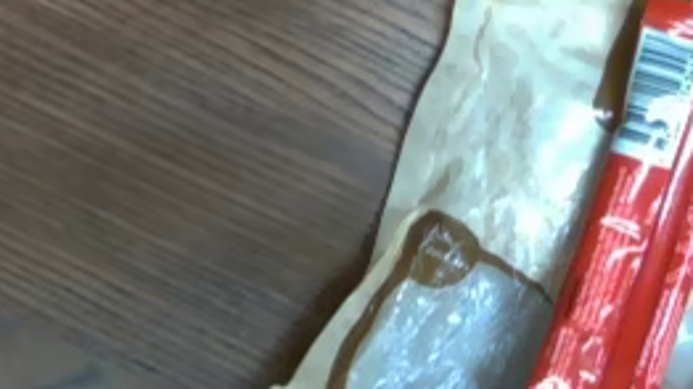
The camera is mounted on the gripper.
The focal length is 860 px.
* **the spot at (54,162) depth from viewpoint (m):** 0.257
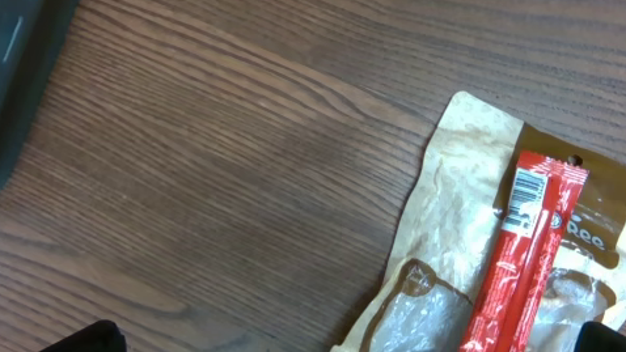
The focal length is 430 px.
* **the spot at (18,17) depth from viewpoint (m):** 0.238
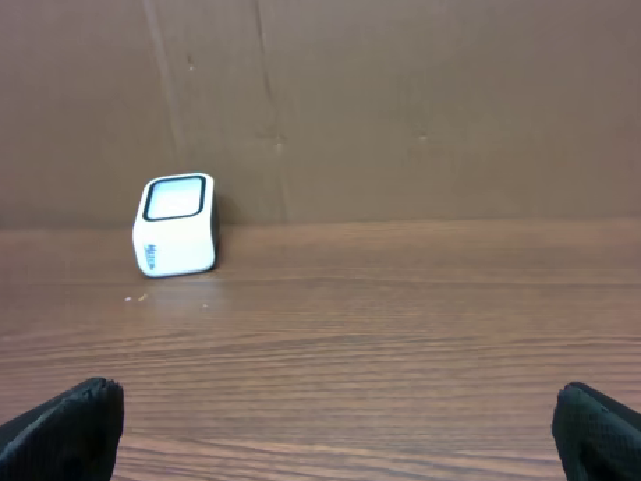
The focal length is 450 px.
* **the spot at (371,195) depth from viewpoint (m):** 0.617
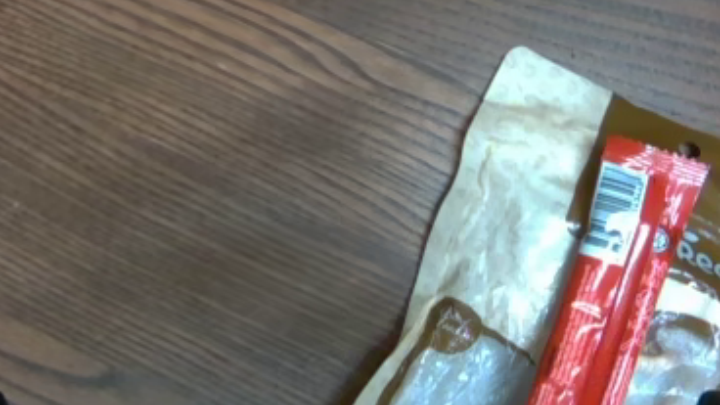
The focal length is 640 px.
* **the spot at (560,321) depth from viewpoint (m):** 0.218
